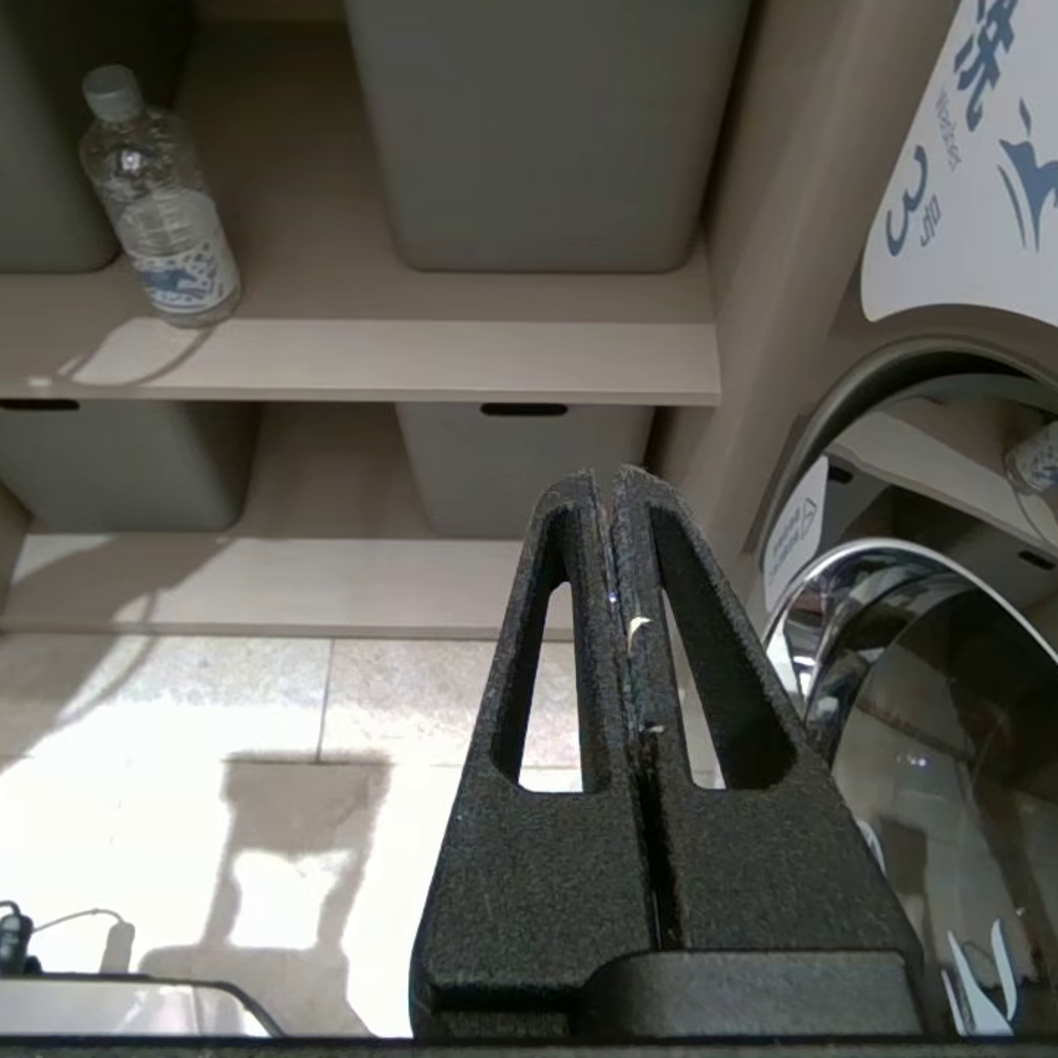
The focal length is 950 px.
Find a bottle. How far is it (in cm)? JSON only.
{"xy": [135, 144], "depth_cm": 60.3}
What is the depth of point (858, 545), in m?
0.391
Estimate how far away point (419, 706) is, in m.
1.054
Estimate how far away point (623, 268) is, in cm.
73.8
